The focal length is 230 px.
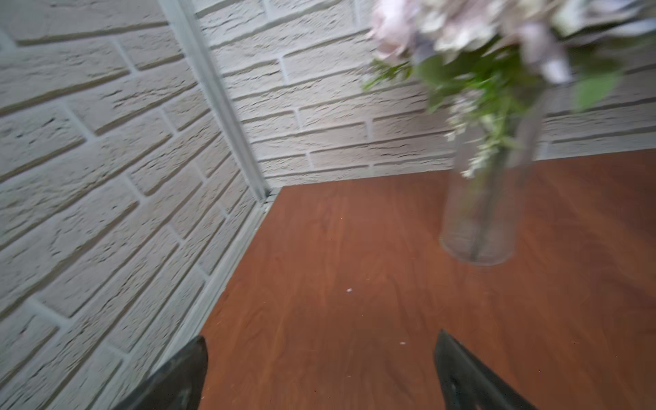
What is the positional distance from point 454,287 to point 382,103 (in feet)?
1.086

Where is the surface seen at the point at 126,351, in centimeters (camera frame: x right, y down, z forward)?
(-26.3, 17.5, 30.8)

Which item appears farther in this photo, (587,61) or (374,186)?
(374,186)

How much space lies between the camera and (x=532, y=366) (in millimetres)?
218

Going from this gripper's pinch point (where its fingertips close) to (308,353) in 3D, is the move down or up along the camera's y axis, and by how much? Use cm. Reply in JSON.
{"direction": "down", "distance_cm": 10.9}

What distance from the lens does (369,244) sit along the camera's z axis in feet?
1.241

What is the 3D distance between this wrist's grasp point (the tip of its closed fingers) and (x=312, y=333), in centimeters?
22.0

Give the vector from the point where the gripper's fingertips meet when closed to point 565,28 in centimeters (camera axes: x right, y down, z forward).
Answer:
(10.9, -12.8, 0.8)

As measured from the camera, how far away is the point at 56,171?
0.813 feet

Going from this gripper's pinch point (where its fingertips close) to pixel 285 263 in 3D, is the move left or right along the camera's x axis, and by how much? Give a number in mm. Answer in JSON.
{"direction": "left", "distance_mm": 64}

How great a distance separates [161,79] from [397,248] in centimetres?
44.5

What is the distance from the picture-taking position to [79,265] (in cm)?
26.4

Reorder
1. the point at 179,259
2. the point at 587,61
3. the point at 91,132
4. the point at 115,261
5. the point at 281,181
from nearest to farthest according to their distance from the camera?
the point at 587,61 → the point at 91,132 → the point at 115,261 → the point at 179,259 → the point at 281,181

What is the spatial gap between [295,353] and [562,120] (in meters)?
0.559

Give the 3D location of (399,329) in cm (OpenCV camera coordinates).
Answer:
(9.1, 13.0, 27.1)

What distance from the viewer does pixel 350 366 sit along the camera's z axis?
0.837 ft

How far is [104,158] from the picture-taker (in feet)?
0.947

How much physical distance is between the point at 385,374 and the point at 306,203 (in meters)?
0.342

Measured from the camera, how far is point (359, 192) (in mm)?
493

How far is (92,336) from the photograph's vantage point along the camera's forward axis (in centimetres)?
27.5

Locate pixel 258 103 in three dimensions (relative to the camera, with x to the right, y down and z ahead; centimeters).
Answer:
(-14.3, -22.4, 50.5)

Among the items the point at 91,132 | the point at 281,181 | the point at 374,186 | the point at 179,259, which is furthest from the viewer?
the point at 281,181

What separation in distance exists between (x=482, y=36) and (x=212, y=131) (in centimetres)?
45.0

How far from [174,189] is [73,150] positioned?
0.126 metres

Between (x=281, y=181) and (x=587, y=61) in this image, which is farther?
(x=281, y=181)

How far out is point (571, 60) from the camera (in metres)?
0.117

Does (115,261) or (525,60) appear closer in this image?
(525,60)
